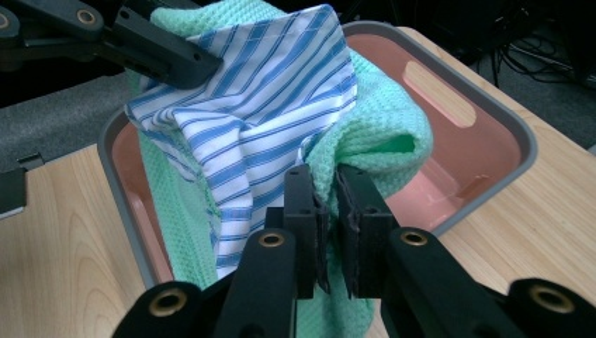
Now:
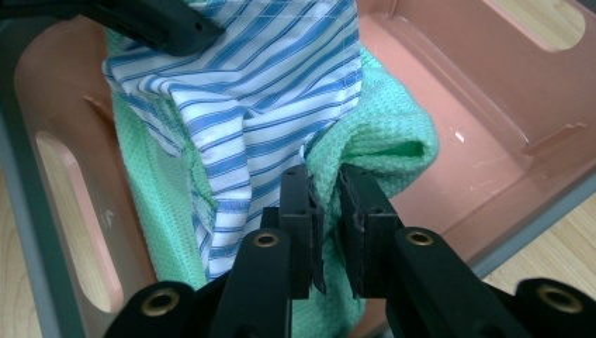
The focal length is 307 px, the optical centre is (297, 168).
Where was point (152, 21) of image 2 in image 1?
moved
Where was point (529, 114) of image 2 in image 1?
[457, 168]
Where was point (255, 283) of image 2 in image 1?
on the gripper
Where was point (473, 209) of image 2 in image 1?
hidden
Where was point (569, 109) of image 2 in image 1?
[478, 165]
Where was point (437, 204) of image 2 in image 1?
hidden
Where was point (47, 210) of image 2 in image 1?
[141, 235]
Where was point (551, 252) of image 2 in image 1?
[478, 268]
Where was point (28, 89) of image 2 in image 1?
[119, 161]
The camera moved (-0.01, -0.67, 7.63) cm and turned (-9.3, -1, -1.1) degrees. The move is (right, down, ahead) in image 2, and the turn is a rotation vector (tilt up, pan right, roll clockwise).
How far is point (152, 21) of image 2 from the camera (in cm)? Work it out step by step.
In image 1: it moved, so can't triangulate
Depth by eye: about 9.1 cm
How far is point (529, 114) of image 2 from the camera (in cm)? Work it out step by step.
In image 1: (457, 168)
Lens distortion: small
Without the rotation = (457, 168) rotated by (9.3, 1, 1.1) degrees = (466, 121)
Parallax in x = 466 - 529 = -63 px
Pixels from centre = 466 - 297 = 169 px
Depth = (focal length * move right - pixels from centre * move ahead) / parallax = (307 * (-0.01) - 169 * 7.63) / (-63) = (-3.07 - 1289.47) / (-63) = -1292.54 / (-63) = 20.5 cm
